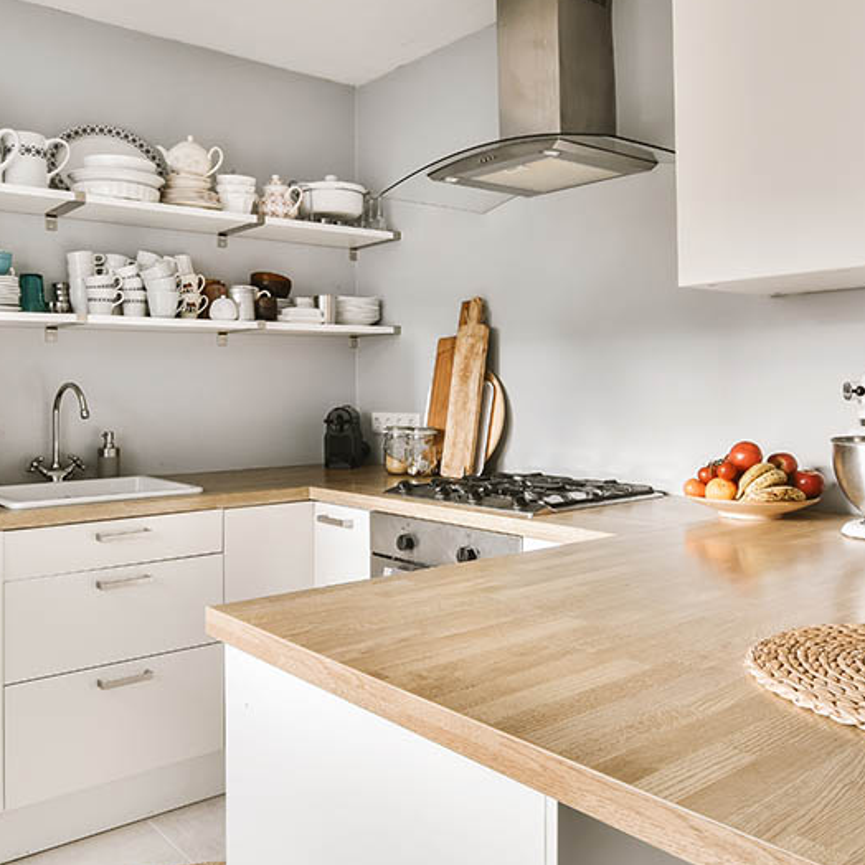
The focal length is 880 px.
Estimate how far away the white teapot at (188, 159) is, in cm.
299.4
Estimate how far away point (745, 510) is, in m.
2.006
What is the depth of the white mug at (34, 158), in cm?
266.3
